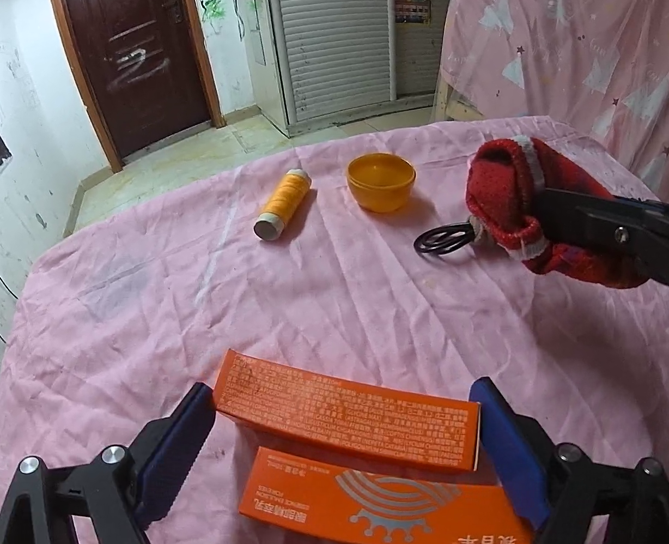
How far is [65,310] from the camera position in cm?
16.6

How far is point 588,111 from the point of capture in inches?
35.09

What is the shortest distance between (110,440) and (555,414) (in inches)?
7.78

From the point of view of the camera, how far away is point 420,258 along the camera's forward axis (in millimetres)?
173

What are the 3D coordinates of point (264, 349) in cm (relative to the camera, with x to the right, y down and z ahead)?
(-3.1, 3.4, 14.3)

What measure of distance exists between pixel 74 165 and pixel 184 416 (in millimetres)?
2641

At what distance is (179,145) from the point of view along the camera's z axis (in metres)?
2.094

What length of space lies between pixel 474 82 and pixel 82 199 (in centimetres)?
251.5

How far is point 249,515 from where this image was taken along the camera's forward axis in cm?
7.8

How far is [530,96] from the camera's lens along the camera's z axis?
42.62 inches

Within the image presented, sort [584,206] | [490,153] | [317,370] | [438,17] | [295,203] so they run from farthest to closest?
1. [438,17]
2. [295,203]
3. [317,370]
4. [490,153]
5. [584,206]

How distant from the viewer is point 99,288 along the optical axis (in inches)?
6.98

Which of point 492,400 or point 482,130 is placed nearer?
point 492,400

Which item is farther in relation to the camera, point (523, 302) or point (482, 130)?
point (482, 130)

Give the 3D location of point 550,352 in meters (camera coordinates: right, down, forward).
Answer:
(0.101, 0.036, 0.129)

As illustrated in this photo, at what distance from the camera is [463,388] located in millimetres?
124

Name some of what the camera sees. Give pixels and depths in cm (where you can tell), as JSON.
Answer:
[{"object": "pink tablecloth", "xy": [283, 306], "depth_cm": 15.9}, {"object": "small orange bowl", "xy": [381, 179], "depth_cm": 20.9}, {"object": "coiled black cable", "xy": [445, 239]}, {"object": "orange thread spool", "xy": [283, 195]}, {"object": "long orange box", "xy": [346, 410], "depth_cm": 10.1}]

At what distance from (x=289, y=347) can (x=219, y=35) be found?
2.423m
